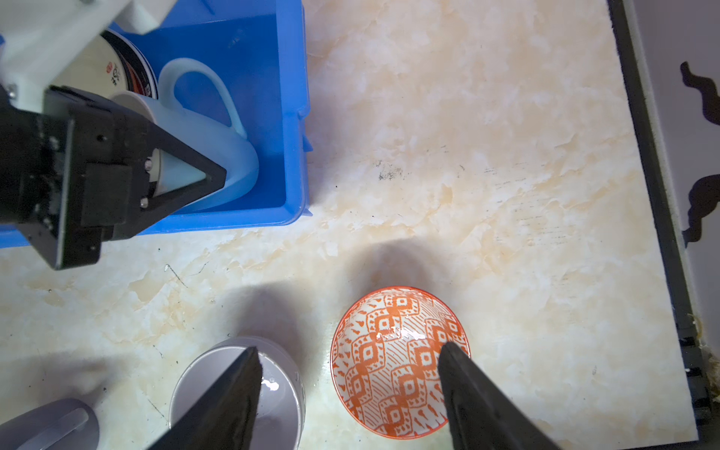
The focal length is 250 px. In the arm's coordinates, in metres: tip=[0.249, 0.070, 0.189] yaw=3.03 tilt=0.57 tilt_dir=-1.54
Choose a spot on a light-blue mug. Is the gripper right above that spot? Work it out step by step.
Light-blue mug: pixel (210, 143)
Going straight down, the gripper lands at: (362, 280)
Gap right in the picture: about -0.116 m
Gap up in the picture: about 0.112 m
Picture right, in the arm's axes = (cos(yaw), sin(yaw)) = (cos(3.03), sin(3.03)) = (-0.994, 0.111)
Picture up, in the arm's axes = (-sin(yaw), cos(yaw)) = (-0.111, -0.994)
Move = gap right * picture right + gap up * picture up = -0.116 * (-0.994, 0.111) + 0.112 * (-0.111, -0.994) = (0.103, -0.124) m
Target = tip + move = (0.249, 0.070) + (0.103, -0.124) = (0.352, -0.054) m
Distance to move = sqrt(0.103^2 + (-0.124)^2) = 0.161 m
Lined up (within 0.02 m)? 0.161 >= 0.02, so no
